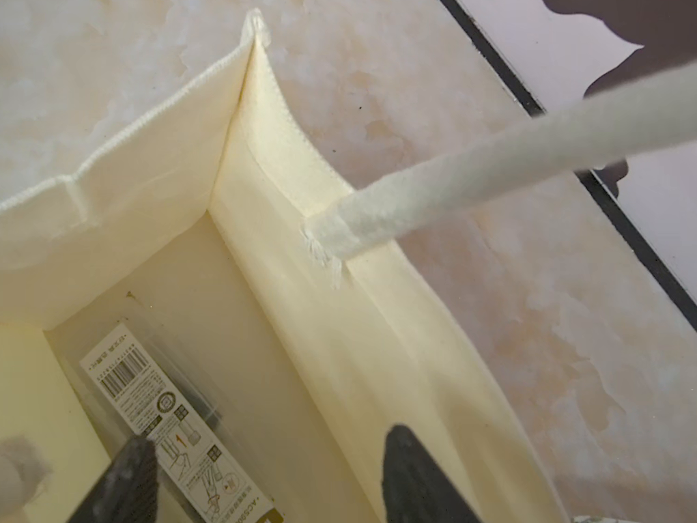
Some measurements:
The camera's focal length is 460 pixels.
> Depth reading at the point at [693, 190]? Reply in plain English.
Roughly 365 mm from the viewpoint.
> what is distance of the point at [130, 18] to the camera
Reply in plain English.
The point at [130, 18] sits about 259 mm away.
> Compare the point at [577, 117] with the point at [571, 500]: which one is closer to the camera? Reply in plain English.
Looks like the point at [577, 117].
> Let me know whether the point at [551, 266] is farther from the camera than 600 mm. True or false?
false
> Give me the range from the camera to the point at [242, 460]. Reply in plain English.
Its depth is about 219 mm.
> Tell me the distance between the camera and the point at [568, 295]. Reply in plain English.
I'd estimate 333 mm.
